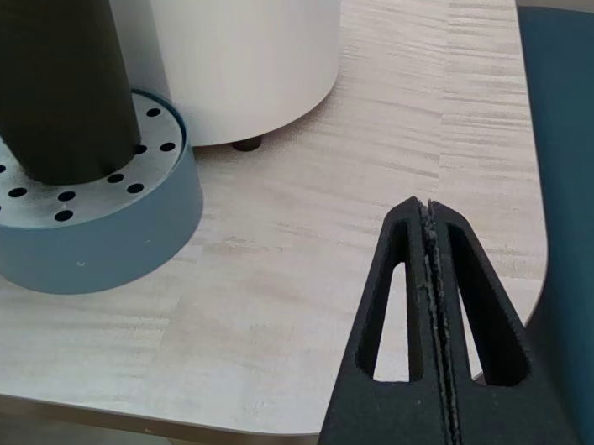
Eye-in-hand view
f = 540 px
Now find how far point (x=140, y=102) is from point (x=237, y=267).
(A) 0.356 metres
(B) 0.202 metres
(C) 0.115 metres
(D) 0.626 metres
C

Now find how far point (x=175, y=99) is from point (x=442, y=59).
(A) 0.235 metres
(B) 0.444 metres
A

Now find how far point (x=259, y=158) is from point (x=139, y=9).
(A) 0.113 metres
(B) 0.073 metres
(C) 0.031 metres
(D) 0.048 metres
A

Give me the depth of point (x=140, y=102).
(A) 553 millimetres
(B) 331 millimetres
B

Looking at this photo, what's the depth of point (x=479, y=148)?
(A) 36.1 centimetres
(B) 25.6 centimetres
A

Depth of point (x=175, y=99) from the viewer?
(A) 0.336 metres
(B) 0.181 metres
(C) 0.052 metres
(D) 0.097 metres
A

